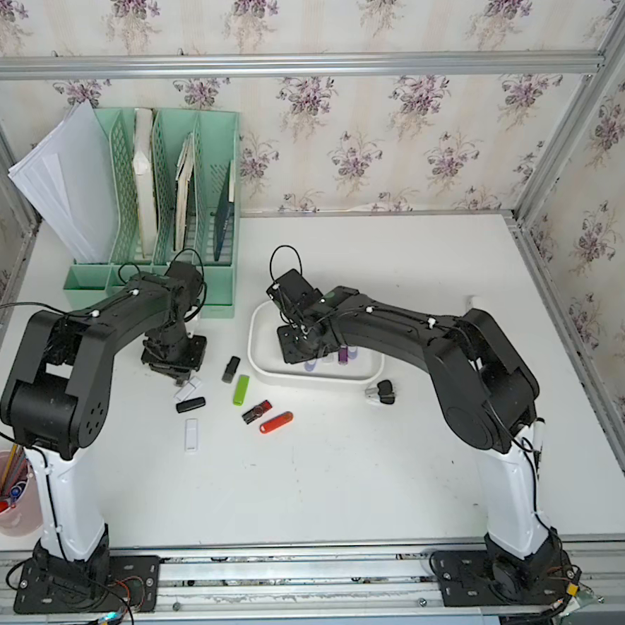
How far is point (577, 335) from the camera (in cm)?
108.2
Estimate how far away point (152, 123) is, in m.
1.017
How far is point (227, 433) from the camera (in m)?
0.901
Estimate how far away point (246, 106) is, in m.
1.064
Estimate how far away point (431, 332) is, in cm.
58.4
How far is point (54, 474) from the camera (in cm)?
55.4
